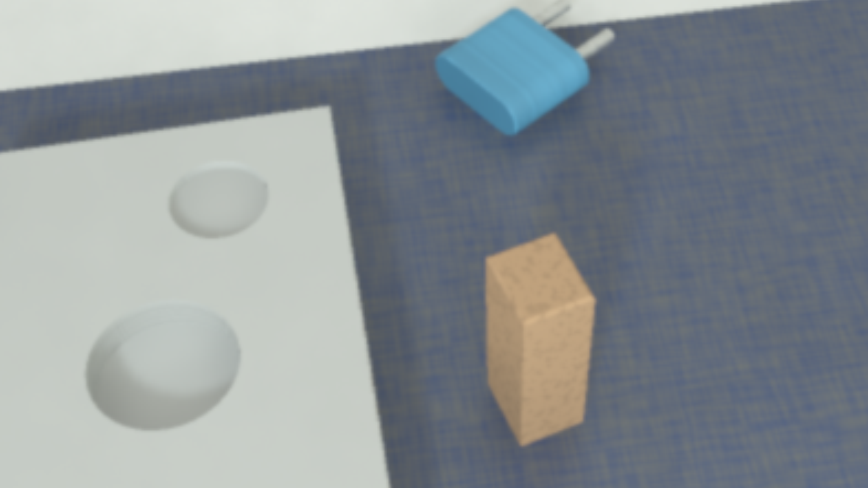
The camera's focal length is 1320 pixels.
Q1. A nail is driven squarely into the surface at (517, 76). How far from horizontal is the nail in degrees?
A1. 89

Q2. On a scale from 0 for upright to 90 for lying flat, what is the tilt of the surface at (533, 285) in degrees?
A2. 90

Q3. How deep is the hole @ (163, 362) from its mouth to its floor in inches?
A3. 0.4

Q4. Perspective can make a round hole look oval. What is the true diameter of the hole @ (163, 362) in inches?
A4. 1.5

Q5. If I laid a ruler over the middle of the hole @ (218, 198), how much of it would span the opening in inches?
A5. 1.0

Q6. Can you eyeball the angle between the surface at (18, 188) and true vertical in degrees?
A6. 90

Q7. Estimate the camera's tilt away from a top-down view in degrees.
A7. 37

